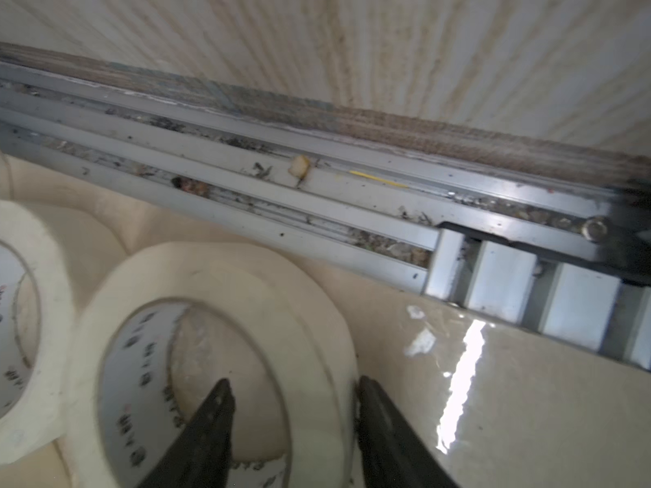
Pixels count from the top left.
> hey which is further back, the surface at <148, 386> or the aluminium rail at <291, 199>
It would be the aluminium rail at <291, 199>.
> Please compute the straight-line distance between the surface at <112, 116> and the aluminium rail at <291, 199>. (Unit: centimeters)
approx 18.5 centimeters
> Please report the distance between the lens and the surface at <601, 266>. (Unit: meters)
It's 0.129 meters away.
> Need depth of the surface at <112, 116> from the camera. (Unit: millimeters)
Around 211 millimeters.
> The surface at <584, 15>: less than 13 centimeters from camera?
Yes
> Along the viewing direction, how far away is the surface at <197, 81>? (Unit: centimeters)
It's roughly 16.1 centimeters from the lens.
